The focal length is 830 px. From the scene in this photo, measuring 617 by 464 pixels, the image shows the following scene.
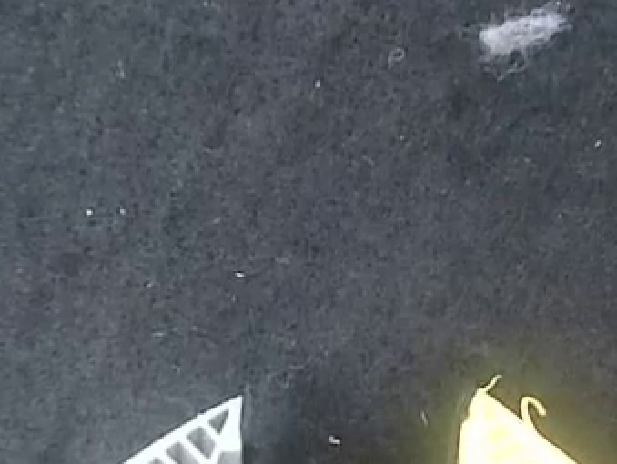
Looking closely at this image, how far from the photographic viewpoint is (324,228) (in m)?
0.161

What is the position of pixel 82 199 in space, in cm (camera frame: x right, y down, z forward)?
(-4.5, -0.6, 16.7)

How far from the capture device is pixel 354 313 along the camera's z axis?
0.158m

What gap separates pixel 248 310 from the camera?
0.527ft

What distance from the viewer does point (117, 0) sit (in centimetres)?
17.0

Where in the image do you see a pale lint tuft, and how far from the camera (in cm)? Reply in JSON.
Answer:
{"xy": [519, 33], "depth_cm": 16.0}

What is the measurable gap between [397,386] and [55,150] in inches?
3.26

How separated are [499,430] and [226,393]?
0.060m

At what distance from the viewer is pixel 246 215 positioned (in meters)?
0.163

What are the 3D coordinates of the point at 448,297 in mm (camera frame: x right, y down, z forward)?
(27, 13, 156)

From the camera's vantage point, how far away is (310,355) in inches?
6.24

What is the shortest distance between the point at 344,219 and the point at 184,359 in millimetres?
42

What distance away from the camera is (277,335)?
16.0 cm

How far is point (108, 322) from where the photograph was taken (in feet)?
0.536
